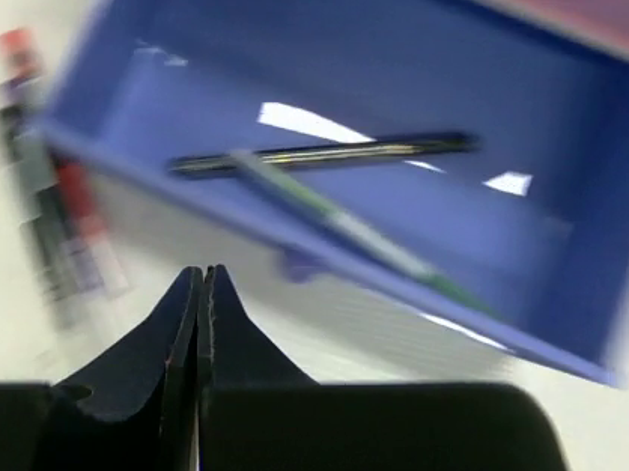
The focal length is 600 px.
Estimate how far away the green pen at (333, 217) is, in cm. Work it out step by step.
Real size ~ 14.2 cm
Opposite edges: (229, 153), (490, 315)
Apparent size = sqrt((490 - 229)**2 + (315 - 153)**2) = 307 px
Depth = focal length * real size / apparent size = 600 * 14.2 / 307 = 27.8 cm
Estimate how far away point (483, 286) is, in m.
0.27
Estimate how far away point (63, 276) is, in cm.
27.9
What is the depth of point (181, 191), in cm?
22.4
